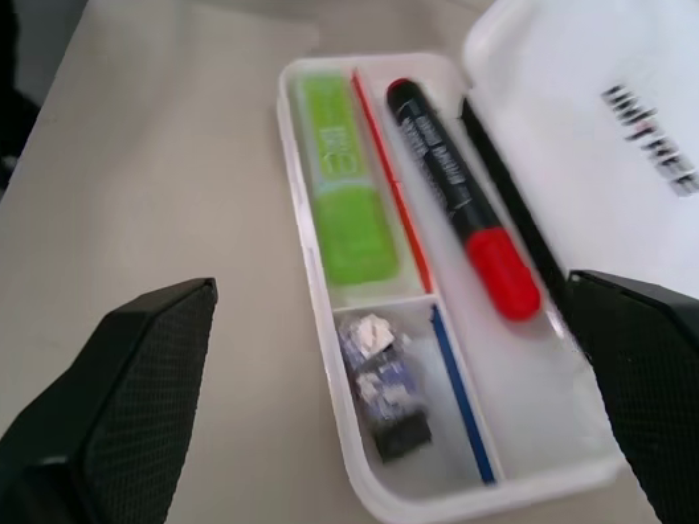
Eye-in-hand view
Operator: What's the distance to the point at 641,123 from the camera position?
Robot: I'd estimate 18.9 centimetres.
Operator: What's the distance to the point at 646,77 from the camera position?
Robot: I'd estimate 18.9 centimetres.
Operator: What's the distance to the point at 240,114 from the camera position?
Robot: I'd estimate 25.6 centimetres.
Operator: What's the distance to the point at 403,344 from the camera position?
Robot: I'd estimate 17.9 centimetres.
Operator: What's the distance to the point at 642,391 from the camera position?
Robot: I'd estimate 7.7 centimetres.
